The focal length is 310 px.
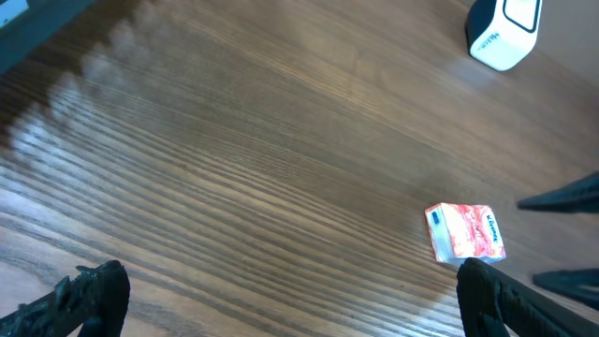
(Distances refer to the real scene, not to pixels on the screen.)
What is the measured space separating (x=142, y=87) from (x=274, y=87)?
0.122m

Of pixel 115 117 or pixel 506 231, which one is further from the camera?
pixel 506 231

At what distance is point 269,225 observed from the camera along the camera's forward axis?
0.249 meters

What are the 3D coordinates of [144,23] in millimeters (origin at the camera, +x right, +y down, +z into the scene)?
(-147, -137, 283)

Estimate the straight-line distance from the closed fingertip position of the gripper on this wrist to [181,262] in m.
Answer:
0.148

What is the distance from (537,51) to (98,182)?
2.602 feet

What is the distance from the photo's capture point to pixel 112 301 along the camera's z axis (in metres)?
0.078

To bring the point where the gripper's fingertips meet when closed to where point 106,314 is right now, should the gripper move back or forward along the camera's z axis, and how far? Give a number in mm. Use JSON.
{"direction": "back", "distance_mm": 19}

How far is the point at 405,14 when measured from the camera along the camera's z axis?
1.562 feet

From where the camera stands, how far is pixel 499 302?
7.0 centimetres

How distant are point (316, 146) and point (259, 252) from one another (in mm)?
118

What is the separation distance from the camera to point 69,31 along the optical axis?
9.91 inches

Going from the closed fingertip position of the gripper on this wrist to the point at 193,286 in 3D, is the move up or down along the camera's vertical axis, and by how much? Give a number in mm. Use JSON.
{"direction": "down", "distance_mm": 48}

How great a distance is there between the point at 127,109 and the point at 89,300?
0.687ft

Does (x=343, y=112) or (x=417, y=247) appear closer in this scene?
(x=417, y=247)

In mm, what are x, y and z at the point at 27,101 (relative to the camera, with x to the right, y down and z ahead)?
(-198, -49, 218)

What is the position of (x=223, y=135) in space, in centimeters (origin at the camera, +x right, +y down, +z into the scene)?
(-6.8, -3.0, 26.7)

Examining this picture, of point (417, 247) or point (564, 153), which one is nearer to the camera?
point (417, 247)

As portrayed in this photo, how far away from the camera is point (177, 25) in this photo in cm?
29.7

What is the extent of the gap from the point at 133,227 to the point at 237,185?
81mm

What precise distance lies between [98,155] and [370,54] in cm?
32.9

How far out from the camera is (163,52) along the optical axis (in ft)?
0.912

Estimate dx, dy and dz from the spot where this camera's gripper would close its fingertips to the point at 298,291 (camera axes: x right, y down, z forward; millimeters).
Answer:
(-1, 62, 141)

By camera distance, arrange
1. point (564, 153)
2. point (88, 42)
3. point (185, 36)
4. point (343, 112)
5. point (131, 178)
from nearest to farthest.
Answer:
point (131, 178), point (88, 42), point (185, 36), point (343, 112), point (564, 153)

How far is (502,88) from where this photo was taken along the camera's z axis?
1.634ft

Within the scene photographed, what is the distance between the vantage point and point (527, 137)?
0.466 metres

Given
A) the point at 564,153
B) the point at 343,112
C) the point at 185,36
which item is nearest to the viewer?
the point at 185,36
